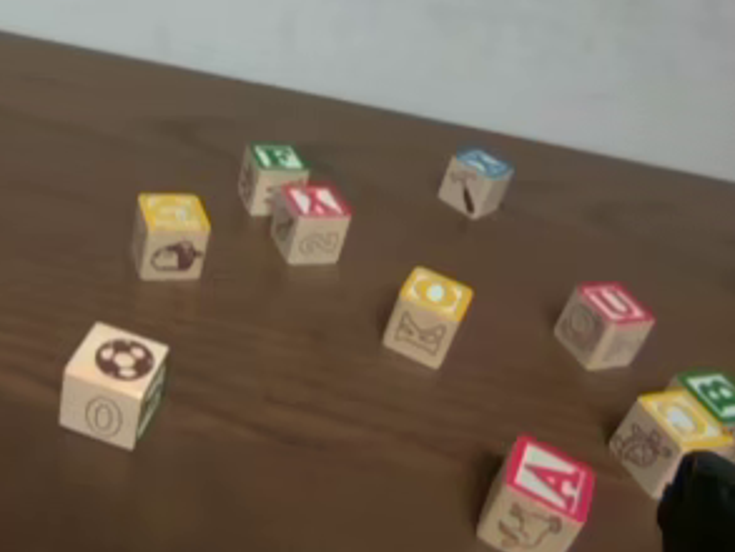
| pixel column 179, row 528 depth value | 28 cm |
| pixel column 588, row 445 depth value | 38 cm |
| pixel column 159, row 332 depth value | 36 cm |
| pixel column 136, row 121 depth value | 51 cm |
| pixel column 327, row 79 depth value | 61 cm |
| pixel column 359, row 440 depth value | 34 cm |
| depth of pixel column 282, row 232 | 43 cm |
